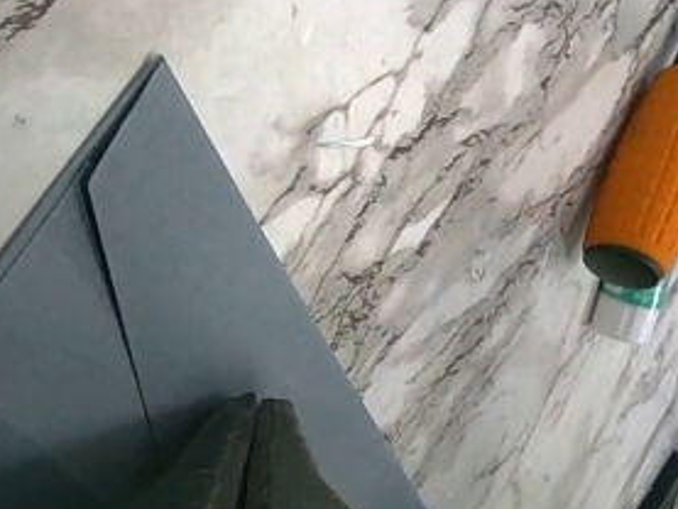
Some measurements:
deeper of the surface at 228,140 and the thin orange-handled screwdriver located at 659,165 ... the thin orange-handled screwdriver located at 659,165
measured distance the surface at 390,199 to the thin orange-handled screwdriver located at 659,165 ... 12.0 cm
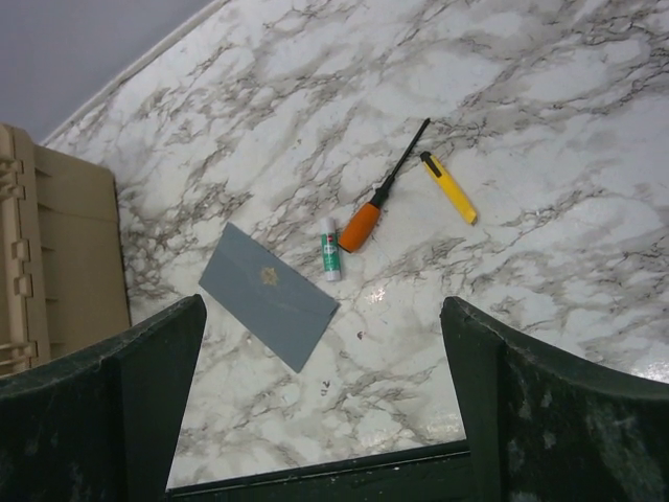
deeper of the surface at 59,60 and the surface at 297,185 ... the surface at 59,60
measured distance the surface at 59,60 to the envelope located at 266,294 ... 58.1 cm
